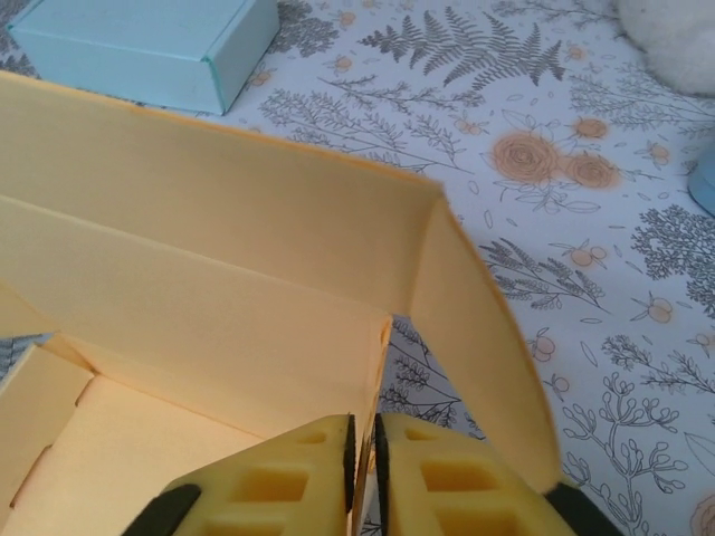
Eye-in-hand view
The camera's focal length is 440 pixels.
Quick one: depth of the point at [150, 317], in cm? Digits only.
13
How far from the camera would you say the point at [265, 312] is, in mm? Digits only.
105
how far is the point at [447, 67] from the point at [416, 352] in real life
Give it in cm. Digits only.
22
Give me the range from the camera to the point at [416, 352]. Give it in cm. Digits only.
22
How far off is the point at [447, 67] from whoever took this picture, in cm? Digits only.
33
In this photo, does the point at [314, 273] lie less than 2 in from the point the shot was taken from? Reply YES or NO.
NO
